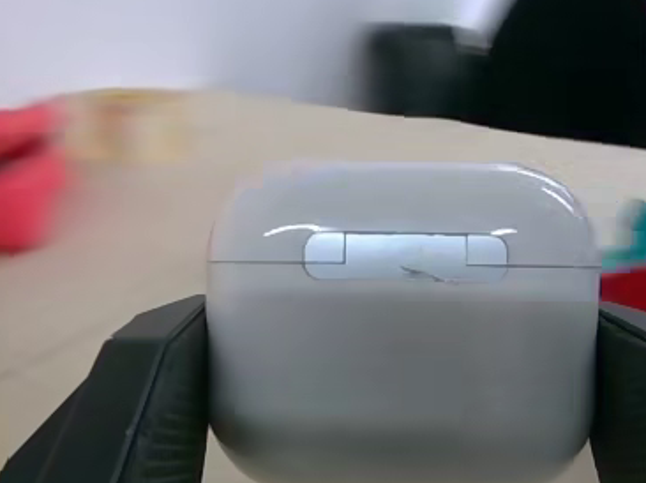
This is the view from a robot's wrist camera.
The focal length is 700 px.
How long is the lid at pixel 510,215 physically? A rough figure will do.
0.05 m.
